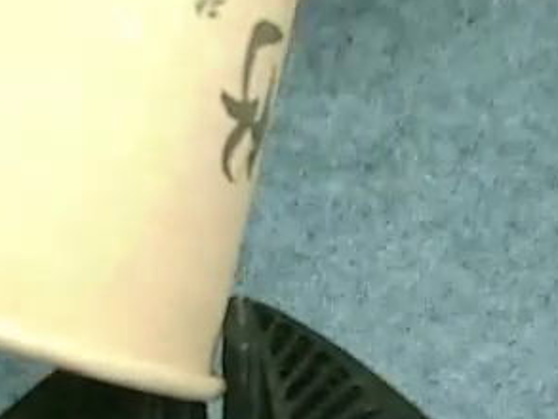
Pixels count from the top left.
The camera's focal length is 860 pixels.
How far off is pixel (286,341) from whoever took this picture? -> That's 11.9 cm.
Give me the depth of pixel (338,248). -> I'd estimate 27.3 cm.
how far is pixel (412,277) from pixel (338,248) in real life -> Best guess: 2.6 cm.
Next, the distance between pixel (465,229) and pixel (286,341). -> Around 17.0 cm.
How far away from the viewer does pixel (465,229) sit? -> That's 27.8 cm.
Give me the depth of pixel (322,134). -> Its depth is about 26.3 cm.
